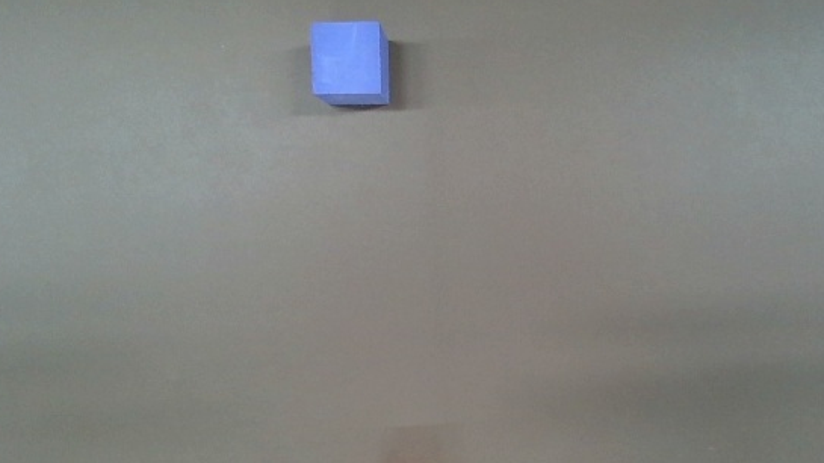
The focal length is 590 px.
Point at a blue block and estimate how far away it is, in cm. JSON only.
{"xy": [351, 52], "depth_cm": 50.0}
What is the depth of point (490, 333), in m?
0.591
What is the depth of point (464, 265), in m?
0.582
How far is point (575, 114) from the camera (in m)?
0.560
